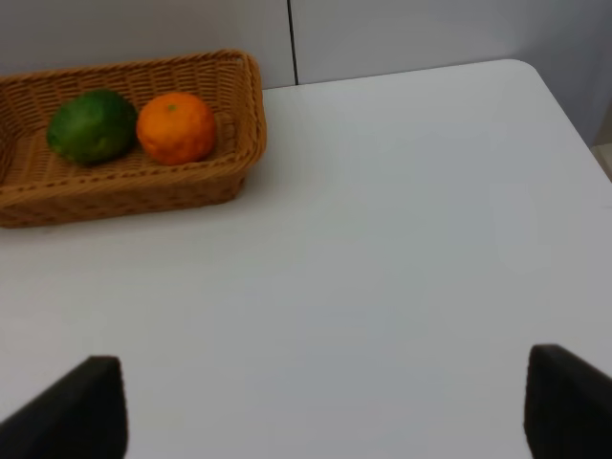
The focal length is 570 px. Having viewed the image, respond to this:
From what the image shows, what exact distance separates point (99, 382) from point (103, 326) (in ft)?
1.25

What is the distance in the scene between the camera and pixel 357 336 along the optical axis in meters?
0.44

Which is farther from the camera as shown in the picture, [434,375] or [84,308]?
[84,308]

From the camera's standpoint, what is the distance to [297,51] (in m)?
0.66

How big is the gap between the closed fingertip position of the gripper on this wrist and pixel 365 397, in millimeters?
296

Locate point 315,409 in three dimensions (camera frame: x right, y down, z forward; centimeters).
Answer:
(0.7, 12.2, 39.9)

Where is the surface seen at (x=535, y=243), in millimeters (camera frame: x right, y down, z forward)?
(193, 9, 485)

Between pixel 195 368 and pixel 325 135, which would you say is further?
pixel 325 135

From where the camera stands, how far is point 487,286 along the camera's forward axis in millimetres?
459

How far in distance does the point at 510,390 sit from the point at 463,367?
3.3 centimetres

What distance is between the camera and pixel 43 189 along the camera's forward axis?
1.604 feet

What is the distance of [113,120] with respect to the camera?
0.57 m

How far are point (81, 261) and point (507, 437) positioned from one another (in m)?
0.38

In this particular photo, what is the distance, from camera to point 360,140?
60.8cm

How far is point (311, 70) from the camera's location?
681mm

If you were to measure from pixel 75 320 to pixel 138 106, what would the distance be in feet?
0.90

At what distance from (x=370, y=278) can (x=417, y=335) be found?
65 millimetres

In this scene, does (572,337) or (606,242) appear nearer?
(572,337)

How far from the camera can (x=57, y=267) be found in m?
0.52

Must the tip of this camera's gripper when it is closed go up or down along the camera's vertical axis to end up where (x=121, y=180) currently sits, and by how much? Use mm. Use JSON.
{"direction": "up", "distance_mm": 75}

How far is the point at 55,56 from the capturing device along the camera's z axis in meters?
0.64

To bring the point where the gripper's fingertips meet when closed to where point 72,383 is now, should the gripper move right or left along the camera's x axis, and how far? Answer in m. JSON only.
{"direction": "left", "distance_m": 0.046}

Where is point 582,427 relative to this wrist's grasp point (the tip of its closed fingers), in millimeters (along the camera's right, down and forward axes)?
(42, 2, -22)

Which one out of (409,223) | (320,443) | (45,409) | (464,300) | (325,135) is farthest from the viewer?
(325,135)

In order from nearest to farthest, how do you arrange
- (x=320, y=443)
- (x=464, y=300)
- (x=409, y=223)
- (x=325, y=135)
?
(x=320, y=443)
(x=464, y=300)
(x=409, y=223)
(x=325, y=135)

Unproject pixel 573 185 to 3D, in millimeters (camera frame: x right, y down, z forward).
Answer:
(245, -44, 529)

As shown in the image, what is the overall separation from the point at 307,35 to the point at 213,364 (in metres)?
0.39
